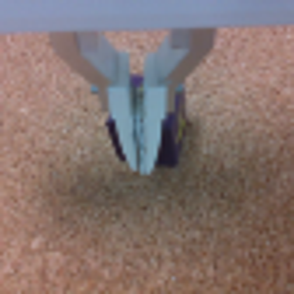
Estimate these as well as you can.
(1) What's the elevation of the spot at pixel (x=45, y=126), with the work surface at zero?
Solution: 0 millimetres.
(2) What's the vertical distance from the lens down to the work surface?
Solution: 172 millimetres.
